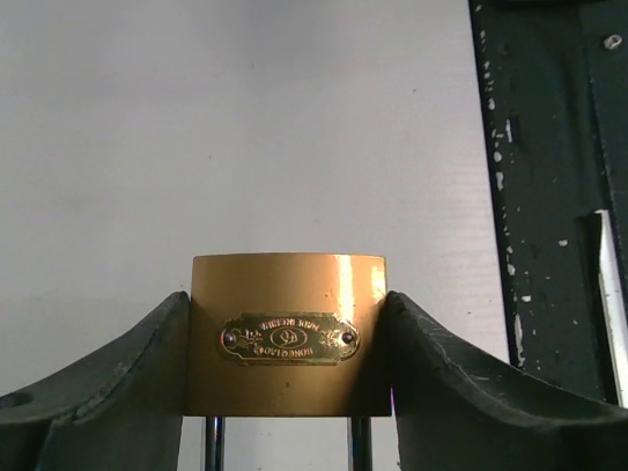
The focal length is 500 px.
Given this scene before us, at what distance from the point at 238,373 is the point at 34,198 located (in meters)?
0.232

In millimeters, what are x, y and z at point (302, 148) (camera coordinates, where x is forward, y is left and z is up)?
(301, 7, 52)

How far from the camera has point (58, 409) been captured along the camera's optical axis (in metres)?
0.065

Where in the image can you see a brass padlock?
[287, 332]

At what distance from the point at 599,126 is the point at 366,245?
15.5cm

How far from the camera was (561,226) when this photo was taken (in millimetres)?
284

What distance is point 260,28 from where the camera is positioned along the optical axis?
1.056 feet

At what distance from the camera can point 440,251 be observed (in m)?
0.284

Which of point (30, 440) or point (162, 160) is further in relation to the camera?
point (162, 160)

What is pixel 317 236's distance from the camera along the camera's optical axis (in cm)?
28.8

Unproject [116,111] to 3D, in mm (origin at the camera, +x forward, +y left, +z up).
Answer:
(309, 125, 78)

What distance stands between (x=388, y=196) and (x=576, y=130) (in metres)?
0.118

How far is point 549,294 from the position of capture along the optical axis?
27.6cm

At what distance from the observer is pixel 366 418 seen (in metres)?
0.138

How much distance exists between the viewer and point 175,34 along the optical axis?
322 millimetres

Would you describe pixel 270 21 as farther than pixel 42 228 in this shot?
Yes

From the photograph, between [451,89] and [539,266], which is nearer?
[539,266]

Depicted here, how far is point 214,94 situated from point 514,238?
199 mm
